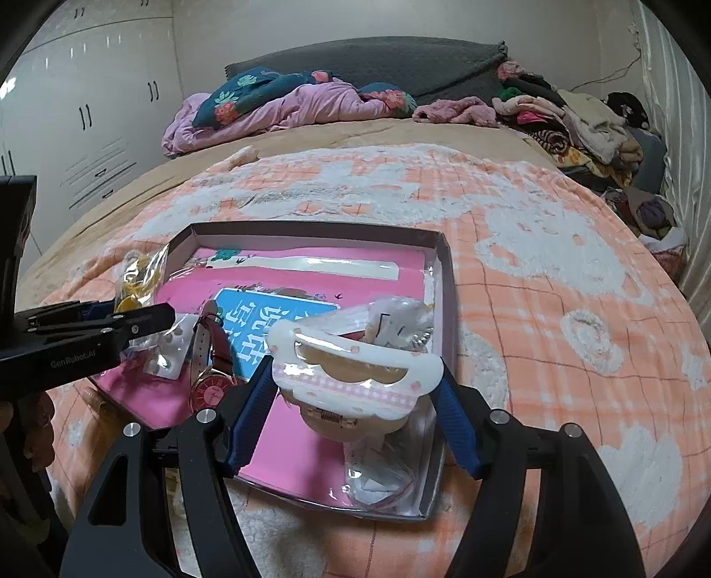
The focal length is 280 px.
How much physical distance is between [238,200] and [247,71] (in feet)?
4.606

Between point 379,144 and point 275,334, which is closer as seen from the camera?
point 275,334

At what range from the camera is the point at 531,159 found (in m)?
0.626

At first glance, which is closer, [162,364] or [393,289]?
[162,364]

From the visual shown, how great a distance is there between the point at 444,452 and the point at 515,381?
85 mm

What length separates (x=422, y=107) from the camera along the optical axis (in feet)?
3.584

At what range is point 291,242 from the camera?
0.286 m

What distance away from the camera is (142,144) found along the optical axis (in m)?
1.647

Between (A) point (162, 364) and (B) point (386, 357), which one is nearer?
(B) point (386, 357)

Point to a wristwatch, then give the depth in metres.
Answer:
(212, 383), 0.147 metres

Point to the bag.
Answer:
(136, 276)

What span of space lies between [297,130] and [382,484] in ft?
4.459

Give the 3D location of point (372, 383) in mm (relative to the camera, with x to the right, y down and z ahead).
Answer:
(6, 35, 98)

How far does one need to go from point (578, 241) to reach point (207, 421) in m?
0.427

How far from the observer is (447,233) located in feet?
1.005

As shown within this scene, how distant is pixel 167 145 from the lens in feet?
3.955

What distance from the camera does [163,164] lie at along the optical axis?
115.6 cm

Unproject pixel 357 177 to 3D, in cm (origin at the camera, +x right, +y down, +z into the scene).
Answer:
(0.3, -20.6, 47.8)

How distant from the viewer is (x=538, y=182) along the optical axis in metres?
0.449
